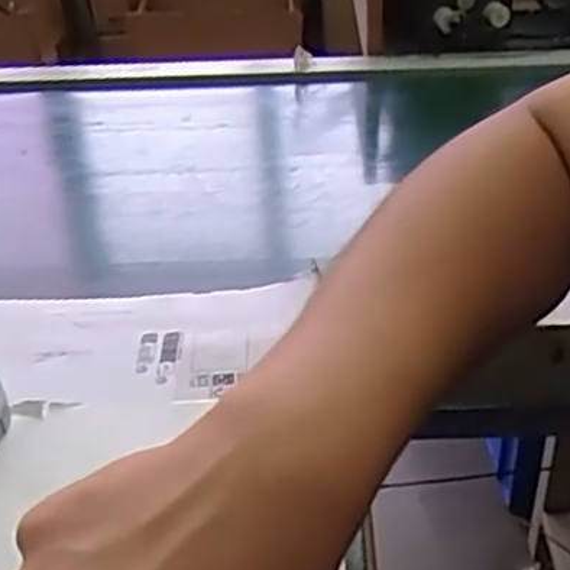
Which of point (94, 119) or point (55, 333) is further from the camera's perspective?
point (94, 119)

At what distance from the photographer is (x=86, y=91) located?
897 millimetres

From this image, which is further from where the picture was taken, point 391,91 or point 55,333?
point 391,91

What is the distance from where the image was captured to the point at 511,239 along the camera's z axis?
14.19 inches

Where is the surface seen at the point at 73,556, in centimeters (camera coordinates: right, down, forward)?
(-6.0, 7.7, 25.3)

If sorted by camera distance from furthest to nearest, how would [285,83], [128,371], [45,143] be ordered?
[285,83], [45,143], [128,371]

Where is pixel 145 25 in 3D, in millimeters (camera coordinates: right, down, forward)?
(-341, -628, 2294)

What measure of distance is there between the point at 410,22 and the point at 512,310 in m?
0.640

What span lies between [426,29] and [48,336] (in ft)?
1.895

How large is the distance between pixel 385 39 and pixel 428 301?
673mm

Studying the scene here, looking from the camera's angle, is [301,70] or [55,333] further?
[301,70]

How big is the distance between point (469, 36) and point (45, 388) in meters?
0.628

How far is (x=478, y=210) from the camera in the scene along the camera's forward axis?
35.6 centimetres

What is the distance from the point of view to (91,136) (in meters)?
0.812

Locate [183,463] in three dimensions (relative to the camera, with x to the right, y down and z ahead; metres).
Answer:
(-0.030, 0.053, 0.266)

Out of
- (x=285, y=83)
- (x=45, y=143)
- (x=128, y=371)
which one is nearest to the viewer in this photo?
(x=128, y=371)

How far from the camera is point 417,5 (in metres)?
0.932

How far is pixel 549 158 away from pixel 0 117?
0.618 m

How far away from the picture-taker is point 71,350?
0.525m

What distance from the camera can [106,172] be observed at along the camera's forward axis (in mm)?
751

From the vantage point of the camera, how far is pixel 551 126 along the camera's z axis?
0.386 m

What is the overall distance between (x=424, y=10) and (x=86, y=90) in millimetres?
344

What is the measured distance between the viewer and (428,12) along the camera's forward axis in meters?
0.940
